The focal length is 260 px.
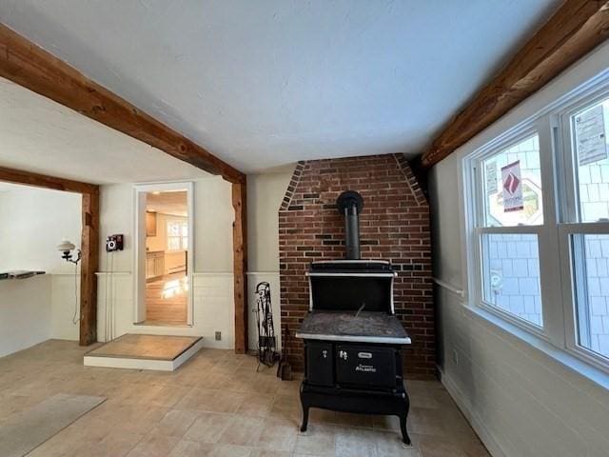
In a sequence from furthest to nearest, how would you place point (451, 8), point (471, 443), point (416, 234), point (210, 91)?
point (416, 234), point (471, 443), point (210, 91), point (451, 8)

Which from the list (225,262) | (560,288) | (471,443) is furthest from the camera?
(225,262)

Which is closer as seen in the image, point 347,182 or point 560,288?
point 560,288

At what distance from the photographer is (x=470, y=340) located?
2146mm

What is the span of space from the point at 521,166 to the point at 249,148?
216 cm

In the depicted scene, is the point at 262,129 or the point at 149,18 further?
the point at 262,129

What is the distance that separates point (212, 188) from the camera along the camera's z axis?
3.80 meters

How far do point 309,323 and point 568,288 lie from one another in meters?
1.66

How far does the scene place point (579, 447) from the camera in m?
1.15

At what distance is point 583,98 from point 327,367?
212cm

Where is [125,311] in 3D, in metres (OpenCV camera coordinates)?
(-2.71, 1.26, 3.99)

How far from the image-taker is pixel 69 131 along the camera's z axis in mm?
2096

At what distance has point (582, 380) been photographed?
3.66 ft

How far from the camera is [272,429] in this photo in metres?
2.08

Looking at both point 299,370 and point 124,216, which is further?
point 124,216

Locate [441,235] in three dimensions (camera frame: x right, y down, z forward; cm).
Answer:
(144, 8, 279)

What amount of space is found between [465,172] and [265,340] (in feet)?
9.67

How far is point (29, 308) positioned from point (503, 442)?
5791 mm

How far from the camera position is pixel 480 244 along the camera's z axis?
6.90 ft

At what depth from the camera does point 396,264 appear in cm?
292

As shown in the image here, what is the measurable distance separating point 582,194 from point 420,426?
198 centimetres

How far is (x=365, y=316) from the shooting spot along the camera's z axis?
243 cm

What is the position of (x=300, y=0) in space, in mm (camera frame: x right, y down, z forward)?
(-16, -831, 962)
